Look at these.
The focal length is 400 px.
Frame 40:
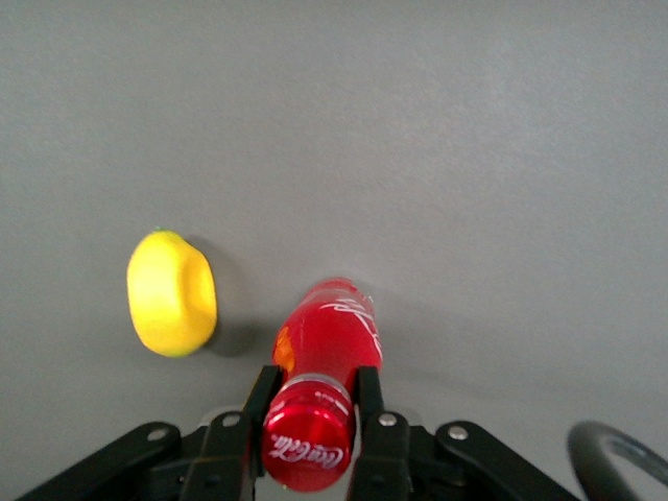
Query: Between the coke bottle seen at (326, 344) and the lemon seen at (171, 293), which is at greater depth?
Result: The lemon
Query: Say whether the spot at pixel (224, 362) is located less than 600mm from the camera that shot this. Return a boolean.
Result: True
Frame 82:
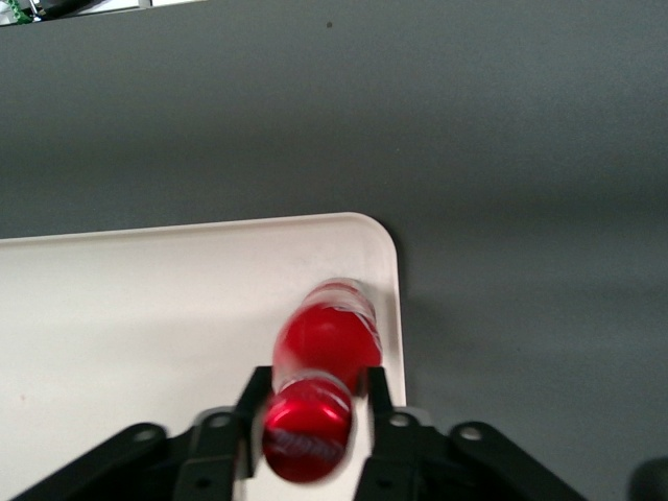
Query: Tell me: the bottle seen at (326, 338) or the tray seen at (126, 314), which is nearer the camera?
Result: The bottle
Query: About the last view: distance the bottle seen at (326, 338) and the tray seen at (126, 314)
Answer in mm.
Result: 228mm
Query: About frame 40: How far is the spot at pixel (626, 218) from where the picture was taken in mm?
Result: 274mm
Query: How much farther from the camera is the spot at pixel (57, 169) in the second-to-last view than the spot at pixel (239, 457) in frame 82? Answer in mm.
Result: 180mm
